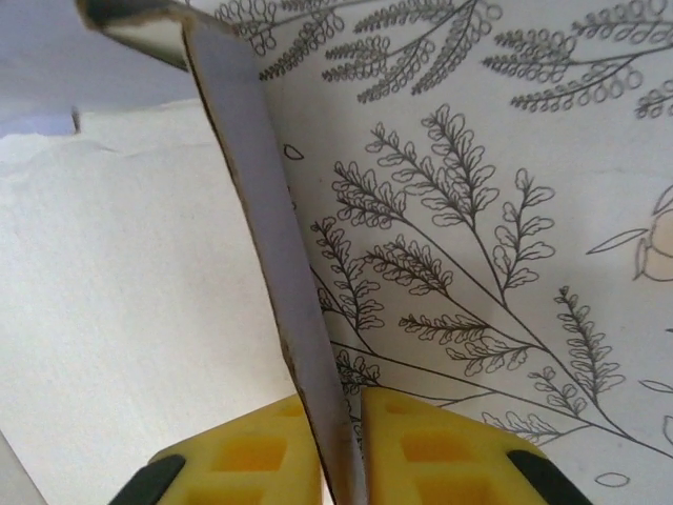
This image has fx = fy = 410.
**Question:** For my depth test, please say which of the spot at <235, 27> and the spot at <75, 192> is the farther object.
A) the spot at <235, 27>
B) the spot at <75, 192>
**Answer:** B

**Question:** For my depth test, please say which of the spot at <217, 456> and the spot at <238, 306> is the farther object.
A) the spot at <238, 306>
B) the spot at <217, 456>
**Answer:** A

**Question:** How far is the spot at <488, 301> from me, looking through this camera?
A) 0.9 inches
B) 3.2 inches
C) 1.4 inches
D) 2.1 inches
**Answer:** B

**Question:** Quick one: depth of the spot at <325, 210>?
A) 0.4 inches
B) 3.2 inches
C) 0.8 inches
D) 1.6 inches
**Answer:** B

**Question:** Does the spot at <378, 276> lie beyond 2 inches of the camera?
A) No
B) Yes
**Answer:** B

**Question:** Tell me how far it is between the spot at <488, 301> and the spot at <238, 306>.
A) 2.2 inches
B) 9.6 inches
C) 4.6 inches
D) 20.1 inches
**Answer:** A

